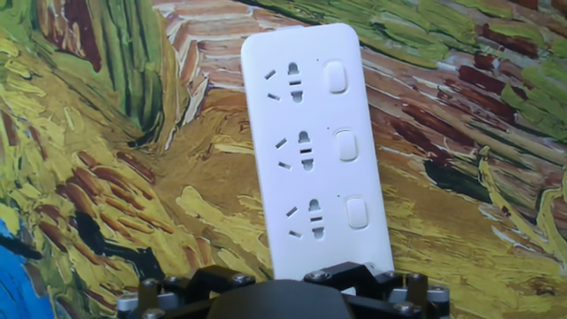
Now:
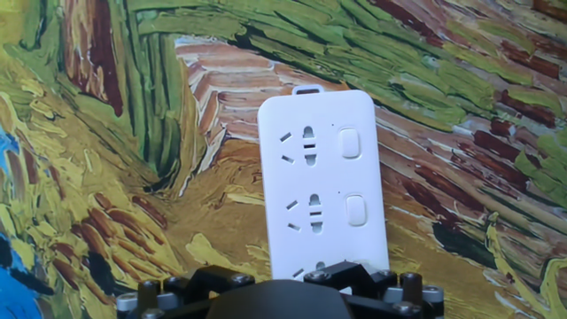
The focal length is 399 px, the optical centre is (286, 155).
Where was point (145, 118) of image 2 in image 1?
[125, 72]
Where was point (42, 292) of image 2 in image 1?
[29, 257]
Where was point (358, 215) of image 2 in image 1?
[348, 151]
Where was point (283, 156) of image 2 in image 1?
[268, 94]
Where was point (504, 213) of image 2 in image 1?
[495, 146]
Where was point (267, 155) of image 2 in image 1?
[253, 96]
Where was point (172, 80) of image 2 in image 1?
[149, 31]
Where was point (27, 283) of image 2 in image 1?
[13, 248]
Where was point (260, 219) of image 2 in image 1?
[250, 168]
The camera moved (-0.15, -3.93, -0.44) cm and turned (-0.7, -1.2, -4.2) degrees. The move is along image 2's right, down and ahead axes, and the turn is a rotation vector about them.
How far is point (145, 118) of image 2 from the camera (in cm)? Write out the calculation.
Match in image 1: (125, 72)
Lens distortion: small
With the camera's turn undone = (125, 72) rotated by (0.7, 1.2, 4.2) degrees = (141, 56)
Shift in y = 56 − 118 = -62 px
Pixels from centre = 56 − 155 = -99 px
Depth = (focal length × move down − pixels from centre × move ahead) / shift = (399 × (-3.93) − (-99) × (-0.44)) / (-62) = (-1568.07 − 43.56) / (-62) = -1611.63 / (-62) = 26.0 cm
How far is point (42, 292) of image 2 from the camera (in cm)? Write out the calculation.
Match in image 1: (29, 257)
Lens distortion: small
With the camera's turn undone = (29, 257) rotated by (0.7, 1.2, 4.2) degrees = (35, 232)
Shift in y = 232 − 292 = -60 px
Pixels from centre = 232 − 155 = 77 px
Depth = (focal length × move down − pixels from centre × move ahead) / shift = (399 × (-3.93) − 77 × (-0.44)) / (-60) = (-1568.07 − (-33.88)) / (-60) = -1534.19 / (-60) = 25.6 cm
